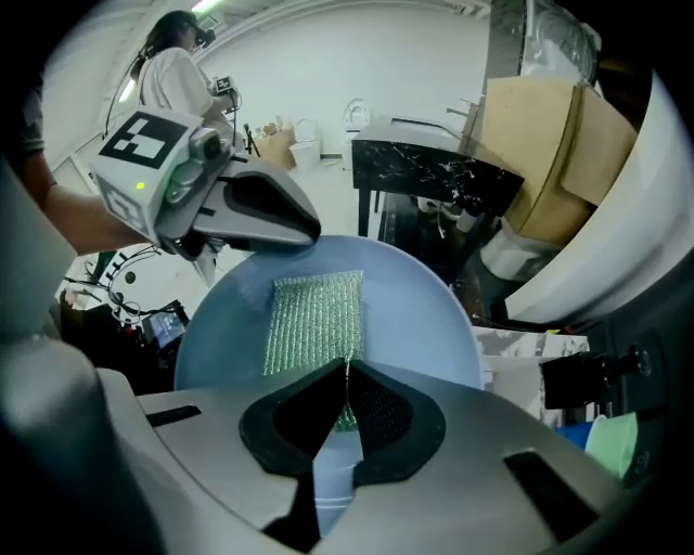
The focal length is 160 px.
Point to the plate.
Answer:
[423, 314]

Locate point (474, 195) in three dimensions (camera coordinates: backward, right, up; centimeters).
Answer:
(-38.2, 37.1, 24.5)

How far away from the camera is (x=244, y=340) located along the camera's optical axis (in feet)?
0.48

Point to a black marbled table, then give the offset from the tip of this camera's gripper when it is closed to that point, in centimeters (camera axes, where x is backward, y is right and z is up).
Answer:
[434, 168], offset (-25.4, 23.6, 34.8)

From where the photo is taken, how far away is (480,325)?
614mm

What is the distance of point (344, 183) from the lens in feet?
6.19

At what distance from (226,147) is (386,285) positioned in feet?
0.65

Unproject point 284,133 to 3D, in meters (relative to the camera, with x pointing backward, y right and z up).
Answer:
(-1.828, -0.931, 2.107)

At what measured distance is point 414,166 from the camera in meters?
0.37

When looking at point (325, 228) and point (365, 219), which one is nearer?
point (365, 219)

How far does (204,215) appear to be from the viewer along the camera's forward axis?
97mm

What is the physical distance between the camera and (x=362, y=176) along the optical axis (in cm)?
43.0

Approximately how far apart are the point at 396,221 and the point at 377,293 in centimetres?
86.7

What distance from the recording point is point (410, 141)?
0.34 m

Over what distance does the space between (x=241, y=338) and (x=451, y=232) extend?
1121 mm

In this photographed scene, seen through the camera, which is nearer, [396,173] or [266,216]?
[266,216]

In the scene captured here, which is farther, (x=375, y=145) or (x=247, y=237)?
(x=375, y=145)

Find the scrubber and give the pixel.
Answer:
(317, 317)

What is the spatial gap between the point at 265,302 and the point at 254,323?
2.5cm

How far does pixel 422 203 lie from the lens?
3.037ft
